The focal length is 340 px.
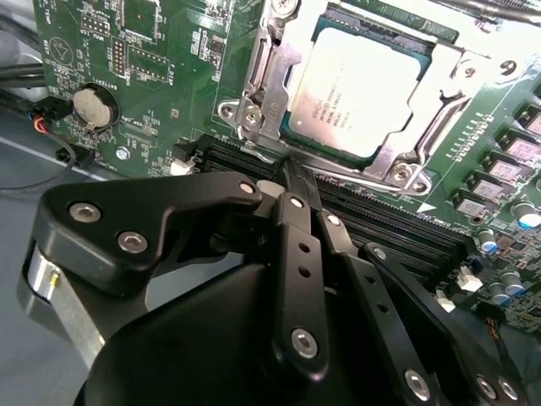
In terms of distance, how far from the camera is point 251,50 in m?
0.136

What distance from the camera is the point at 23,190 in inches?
6.50

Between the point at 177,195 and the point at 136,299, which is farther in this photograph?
the point at 177,195

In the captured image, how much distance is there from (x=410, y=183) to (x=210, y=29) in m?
0.107

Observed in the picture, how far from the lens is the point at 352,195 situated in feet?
0.532

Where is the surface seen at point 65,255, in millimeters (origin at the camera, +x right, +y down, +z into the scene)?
(-42, 11, 68)

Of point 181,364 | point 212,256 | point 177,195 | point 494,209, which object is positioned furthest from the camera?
point 494,209

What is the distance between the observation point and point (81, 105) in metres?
0.166

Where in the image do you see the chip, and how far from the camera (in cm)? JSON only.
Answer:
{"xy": [360, 89], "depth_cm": 12.7}

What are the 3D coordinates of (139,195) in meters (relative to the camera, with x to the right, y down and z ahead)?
(-0.034, -0.001, 0.086)

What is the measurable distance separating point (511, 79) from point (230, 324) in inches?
5.00

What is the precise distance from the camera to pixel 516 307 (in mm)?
182

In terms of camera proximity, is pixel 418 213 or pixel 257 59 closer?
pixel 257 59

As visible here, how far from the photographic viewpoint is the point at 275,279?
0.081 metres

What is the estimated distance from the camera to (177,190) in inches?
3.76

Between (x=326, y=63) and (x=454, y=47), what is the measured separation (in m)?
0.043

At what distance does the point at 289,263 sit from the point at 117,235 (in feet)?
0.135

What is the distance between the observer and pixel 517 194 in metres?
0.144
